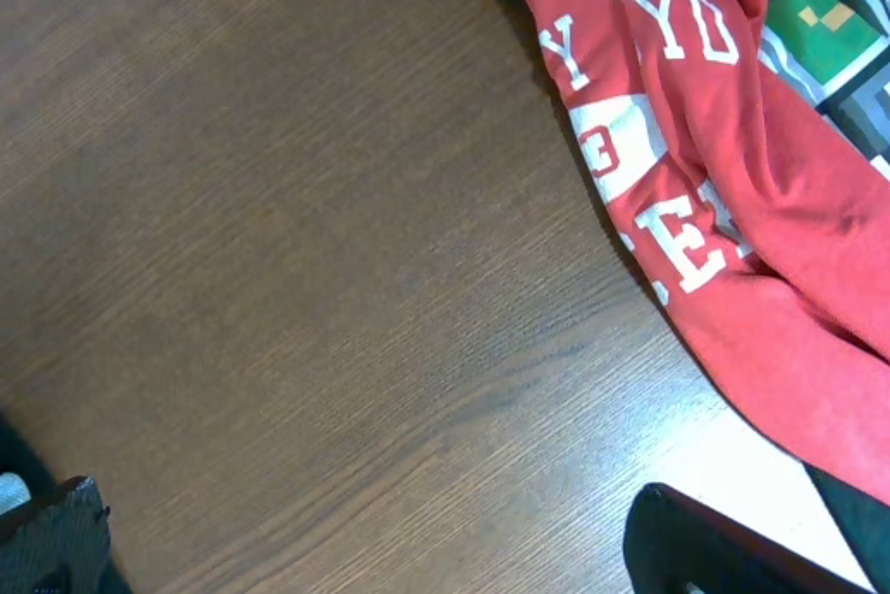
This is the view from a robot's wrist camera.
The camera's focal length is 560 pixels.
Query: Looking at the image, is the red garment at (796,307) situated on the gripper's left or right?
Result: Right!
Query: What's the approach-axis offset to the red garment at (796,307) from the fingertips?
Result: That'd be 19.9 cm.
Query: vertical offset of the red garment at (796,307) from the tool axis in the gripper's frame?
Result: You'd move 5.3 cm down.
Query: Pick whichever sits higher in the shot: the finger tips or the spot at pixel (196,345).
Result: The spot at pixel (196,345) is higher in the shot.
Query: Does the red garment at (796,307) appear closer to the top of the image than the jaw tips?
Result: Yes.
